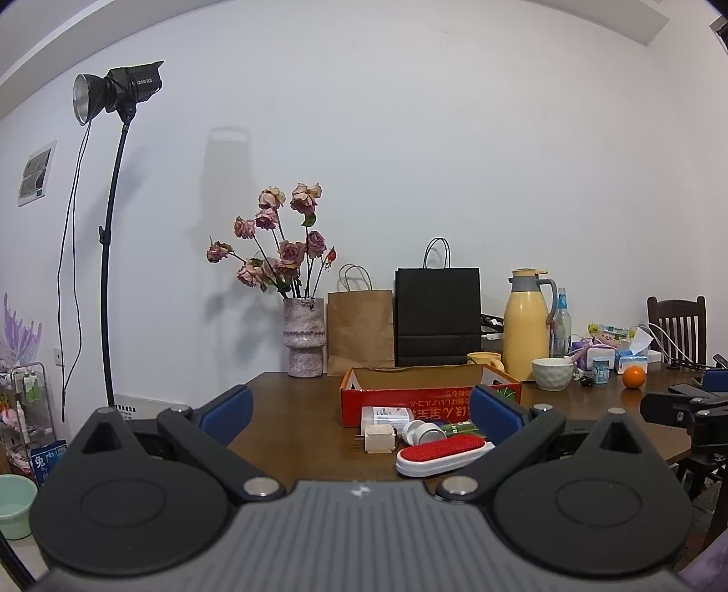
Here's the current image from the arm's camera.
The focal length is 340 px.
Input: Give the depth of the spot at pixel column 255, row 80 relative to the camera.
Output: 112.5 cm.
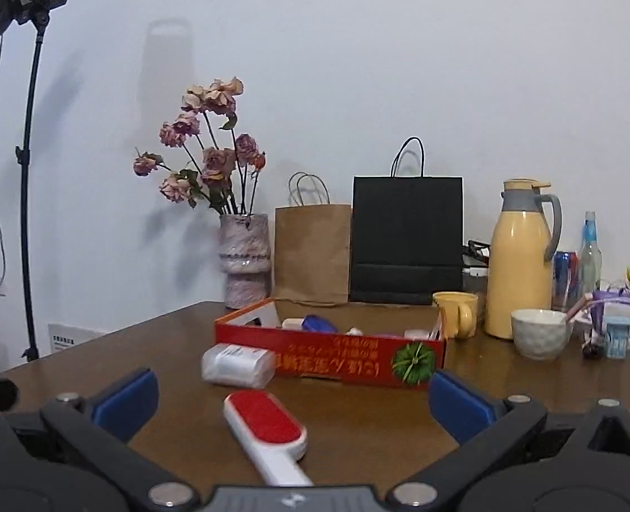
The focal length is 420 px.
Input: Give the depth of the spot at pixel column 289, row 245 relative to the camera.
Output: 104.8 cm.
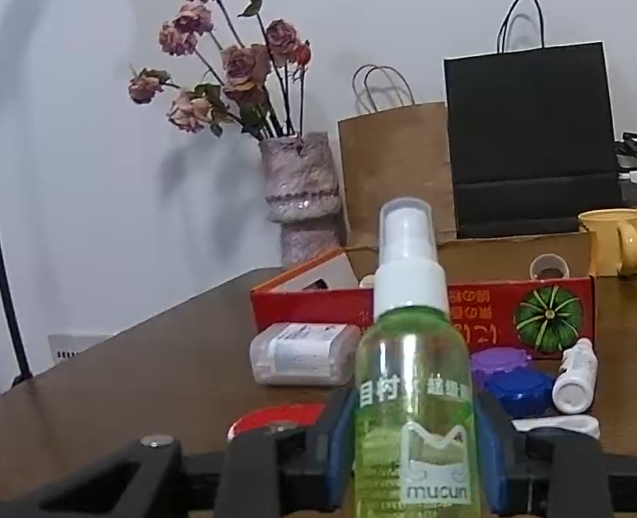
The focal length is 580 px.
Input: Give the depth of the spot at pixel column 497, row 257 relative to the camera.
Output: 68.0 cm.
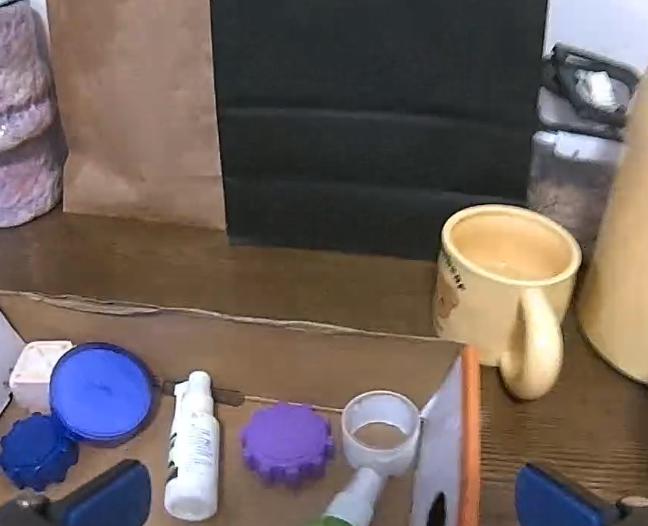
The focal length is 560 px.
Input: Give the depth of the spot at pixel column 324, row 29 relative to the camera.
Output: 39.4 cm.
